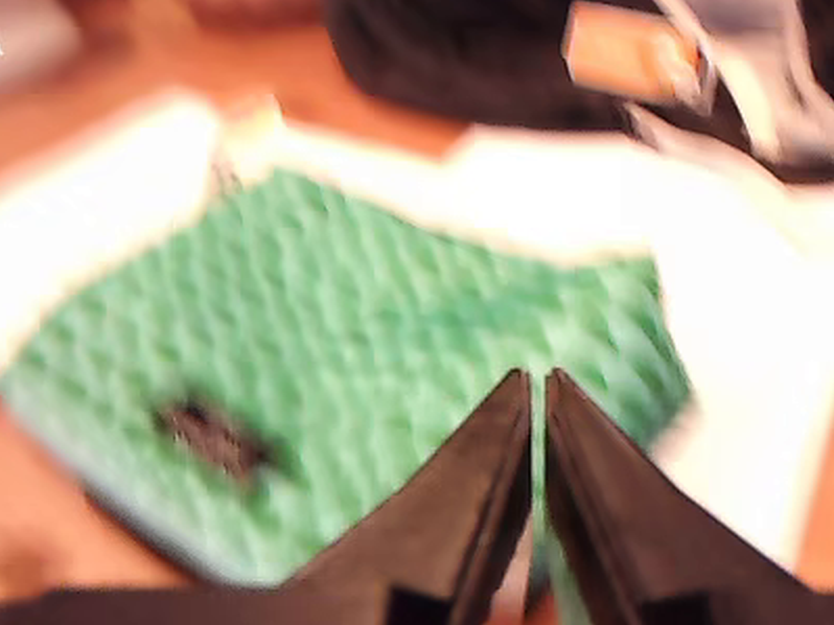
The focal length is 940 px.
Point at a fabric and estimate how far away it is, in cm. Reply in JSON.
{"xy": [337, 331], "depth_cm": 32.8}
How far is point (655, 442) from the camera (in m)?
0.284
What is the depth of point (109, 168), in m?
0.538
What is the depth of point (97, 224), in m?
0.486
